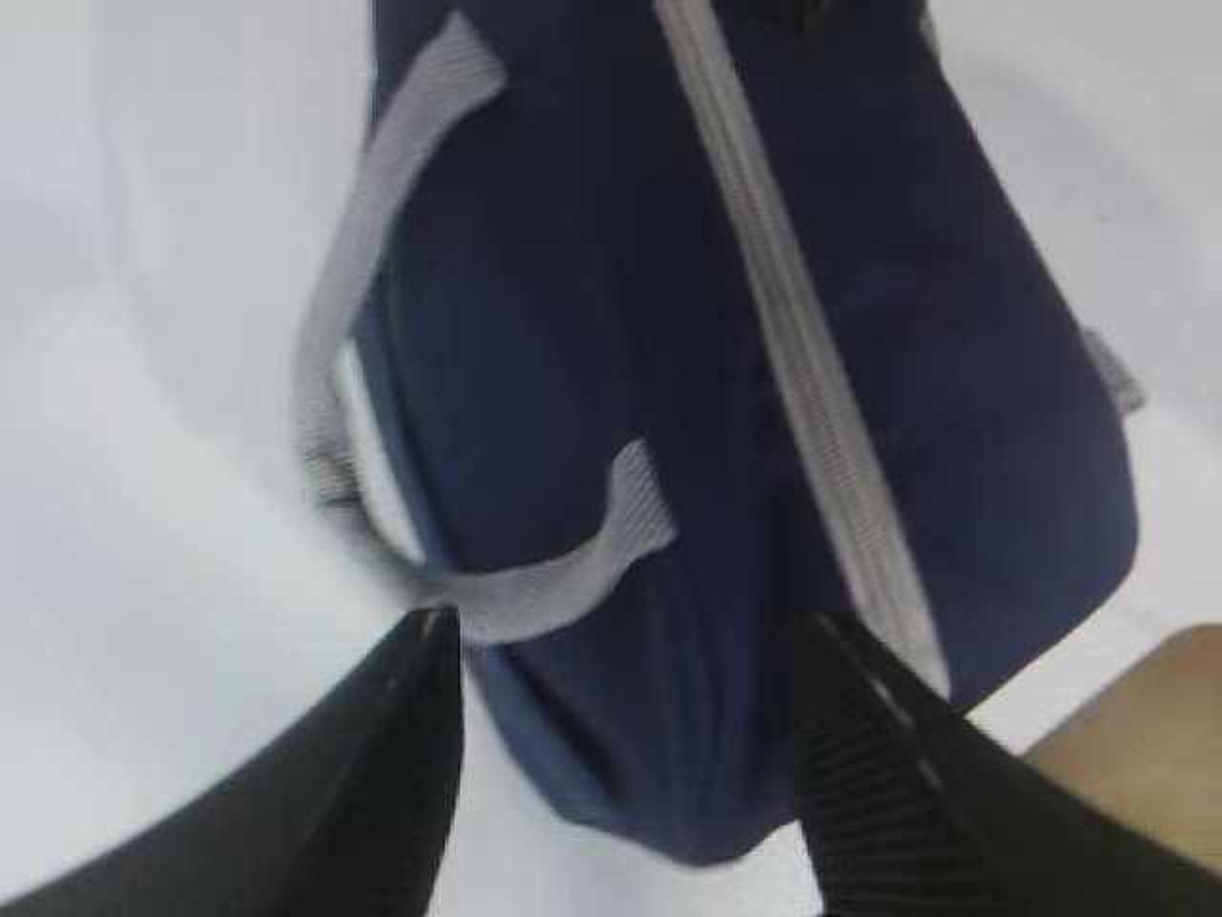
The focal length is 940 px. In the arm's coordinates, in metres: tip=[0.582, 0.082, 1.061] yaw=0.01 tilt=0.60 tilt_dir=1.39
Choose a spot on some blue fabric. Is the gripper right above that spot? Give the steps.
Blue fabric: at (531, 214)
Spot straight below the gripper: (529, 649)
Offset right in the image ~ -0.012 m
Offset up in the image ~ 0.096 m
Image right, in the arm's axes = (cos(yaw), sin(yaw)) = (cos(0.01), sin(0.01)) = (1.000, 0.010)
Image up, in the arm's axes = (-sin(yaw), cos(yaw)) = (-0.010, 1.000)
Move = offset right * image right + offset up * image up = -0.012 * (1.000, 0.010) + 0.096 * (-0.010, 1.000) = (-0.013, 0.096) m
New position = tip + move = (0.582, 0.082) + (-0.013, 0.096) = (0.569, 0.178) m
Distance to move = sqrt((-0.013)**2 + 0.096**2) = 0.097 m
Lined up (within 0.02 m)? 0.097 >= 0.02, so no
